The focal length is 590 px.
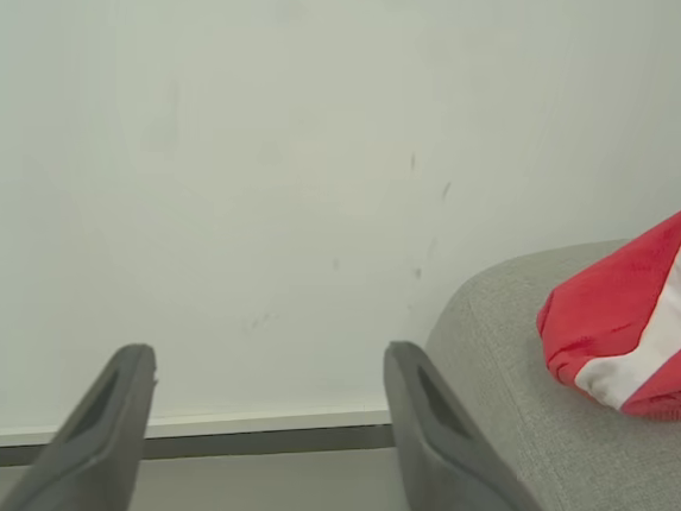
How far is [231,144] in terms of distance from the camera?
0.61 m

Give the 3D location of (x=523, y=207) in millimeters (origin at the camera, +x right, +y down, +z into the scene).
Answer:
(189, -48, 631)

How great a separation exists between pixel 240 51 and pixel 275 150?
0.316 feet

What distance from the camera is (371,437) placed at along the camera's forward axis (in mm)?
731

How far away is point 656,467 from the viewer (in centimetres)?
26.9

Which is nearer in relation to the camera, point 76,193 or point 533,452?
point 533,452

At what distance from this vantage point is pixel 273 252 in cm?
64.7

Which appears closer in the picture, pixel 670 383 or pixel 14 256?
pixel 670 383

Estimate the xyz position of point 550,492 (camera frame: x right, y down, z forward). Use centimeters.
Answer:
(10.9, 12.2, 28.9)

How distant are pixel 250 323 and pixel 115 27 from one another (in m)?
0.34

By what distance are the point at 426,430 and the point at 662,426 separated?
254 mm

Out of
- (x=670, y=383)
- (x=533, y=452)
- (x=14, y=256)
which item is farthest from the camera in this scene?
(x=14, y=256)

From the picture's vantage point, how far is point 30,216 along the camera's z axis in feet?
2.08

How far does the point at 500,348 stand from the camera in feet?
1.30

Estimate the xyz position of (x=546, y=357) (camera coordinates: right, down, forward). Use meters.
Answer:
(0.114, 0.057, 0.323)

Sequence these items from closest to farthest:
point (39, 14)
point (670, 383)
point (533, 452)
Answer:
point (670, 383) < point (533, 452) < point (39, 14)

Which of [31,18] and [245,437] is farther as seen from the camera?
[245,437]

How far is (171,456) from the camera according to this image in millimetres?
753

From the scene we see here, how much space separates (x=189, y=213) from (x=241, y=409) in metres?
0.27

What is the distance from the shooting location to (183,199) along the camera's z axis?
0.62m

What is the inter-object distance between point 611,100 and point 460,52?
0.501ft

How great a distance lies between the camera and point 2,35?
56.7cm

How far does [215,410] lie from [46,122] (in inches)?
15.37
